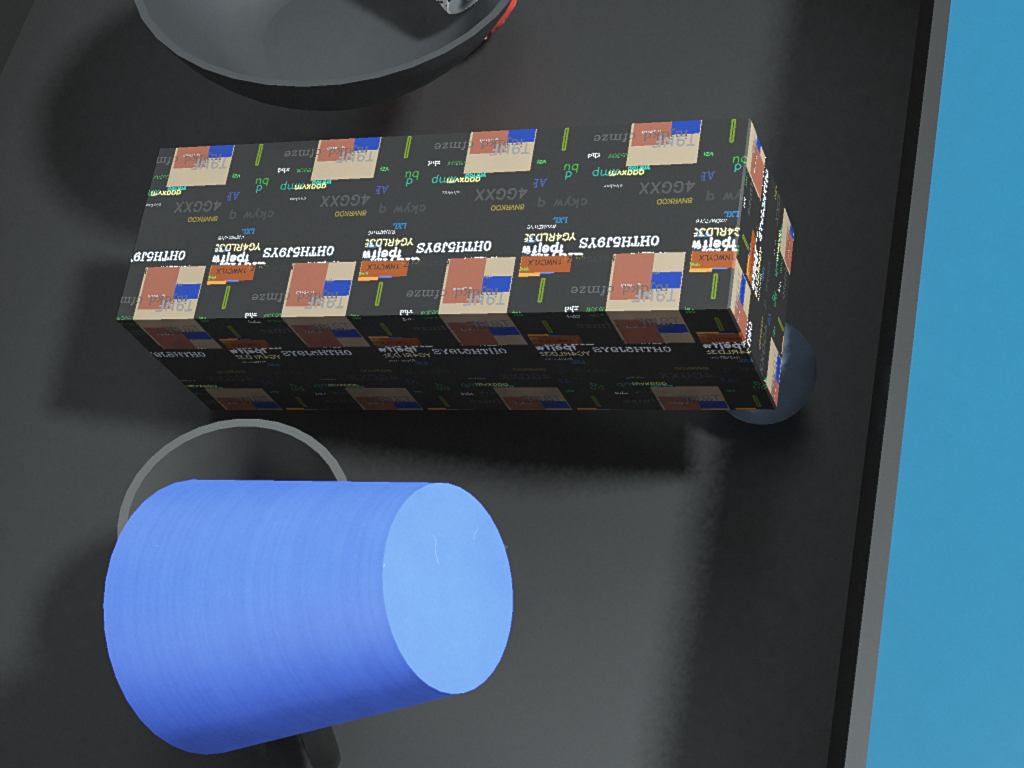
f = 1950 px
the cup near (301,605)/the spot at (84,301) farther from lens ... spot at (84,301)
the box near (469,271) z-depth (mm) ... 646
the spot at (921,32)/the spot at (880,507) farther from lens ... spot at (921,32)
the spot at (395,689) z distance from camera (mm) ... 512
